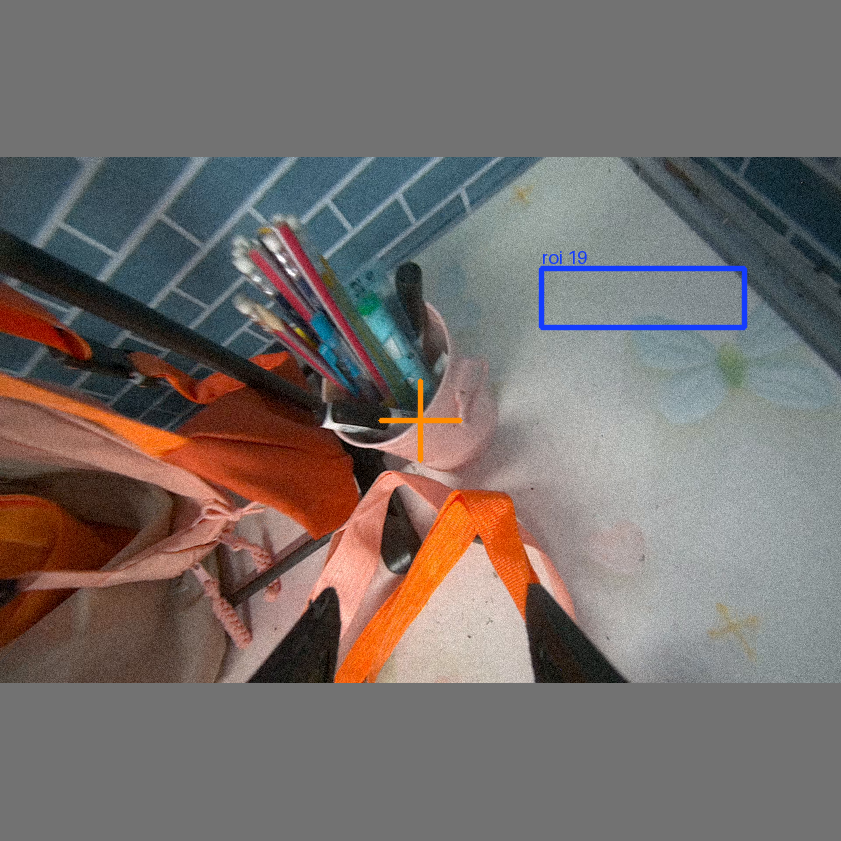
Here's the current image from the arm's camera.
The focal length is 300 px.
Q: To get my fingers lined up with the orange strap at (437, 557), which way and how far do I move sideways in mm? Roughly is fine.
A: Should be 7 mm to the right.
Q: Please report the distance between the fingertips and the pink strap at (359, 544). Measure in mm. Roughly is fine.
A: approx 149 mm
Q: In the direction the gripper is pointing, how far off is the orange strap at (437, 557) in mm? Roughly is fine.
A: Close to 78 mm.
